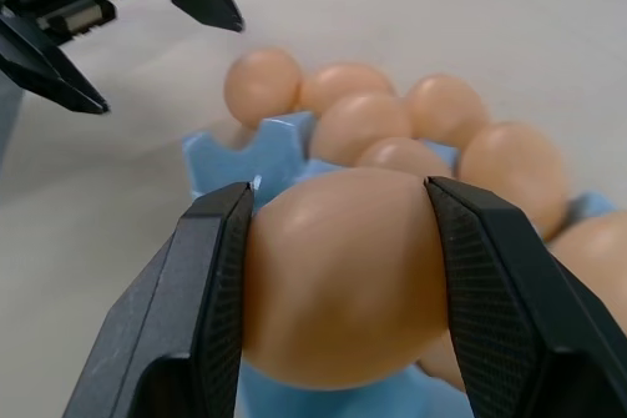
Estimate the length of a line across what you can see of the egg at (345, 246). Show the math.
Physical size ≈ 4.0 cm
Edge pixels: (345, 170), (345, 388)
Size in the image = 388 - 170 = 218 px
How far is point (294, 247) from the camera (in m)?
0.08
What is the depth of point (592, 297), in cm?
6.3
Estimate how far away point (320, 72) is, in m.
0.26
